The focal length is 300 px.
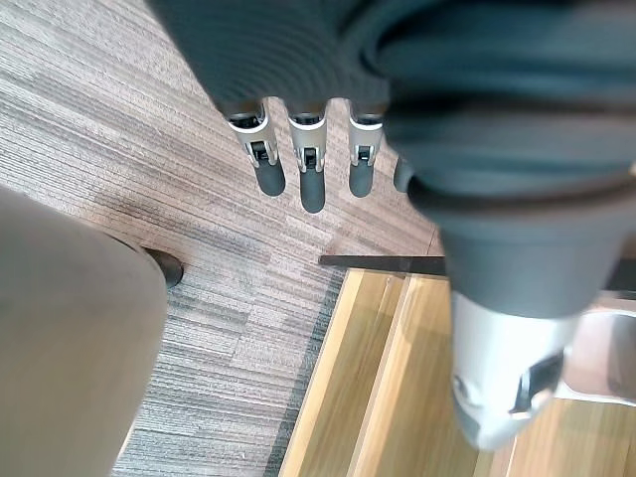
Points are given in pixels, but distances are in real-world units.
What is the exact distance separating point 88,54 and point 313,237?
46.8cm

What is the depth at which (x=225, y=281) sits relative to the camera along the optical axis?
54.6 cm

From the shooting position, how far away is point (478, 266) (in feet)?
0.226

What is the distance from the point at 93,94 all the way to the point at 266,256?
1.219 feet

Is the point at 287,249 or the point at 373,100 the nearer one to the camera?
the point at 373,100

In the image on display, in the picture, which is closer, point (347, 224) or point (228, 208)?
point (228, 208)

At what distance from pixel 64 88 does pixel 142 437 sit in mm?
560

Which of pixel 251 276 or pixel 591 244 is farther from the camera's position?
pixel 251 276

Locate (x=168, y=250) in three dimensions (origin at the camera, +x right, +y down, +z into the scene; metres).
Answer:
(-0.266, 0.007, 0.506)

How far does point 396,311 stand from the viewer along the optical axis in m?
0.409

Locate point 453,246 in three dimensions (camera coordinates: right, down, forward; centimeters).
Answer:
(3.1, 0.0, 7.2)

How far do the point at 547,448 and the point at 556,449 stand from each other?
13 millimetres

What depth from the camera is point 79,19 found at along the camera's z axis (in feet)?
1.480

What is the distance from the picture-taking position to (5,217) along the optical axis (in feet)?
0.417

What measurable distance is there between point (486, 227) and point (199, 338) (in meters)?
0.557

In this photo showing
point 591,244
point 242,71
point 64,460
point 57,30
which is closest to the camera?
point 591,244

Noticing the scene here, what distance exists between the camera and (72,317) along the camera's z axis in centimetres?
14.5

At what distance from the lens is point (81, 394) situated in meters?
0.146

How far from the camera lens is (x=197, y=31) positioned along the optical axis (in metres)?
0.066

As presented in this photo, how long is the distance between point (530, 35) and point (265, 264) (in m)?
0.560

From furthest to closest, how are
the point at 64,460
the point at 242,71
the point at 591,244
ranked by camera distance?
the point at 64,460
the point at 242,71
the point at 591,244

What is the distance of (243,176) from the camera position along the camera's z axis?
1.839ft

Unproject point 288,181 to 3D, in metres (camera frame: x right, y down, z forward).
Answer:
(-0.075, -0.132, 0.601)
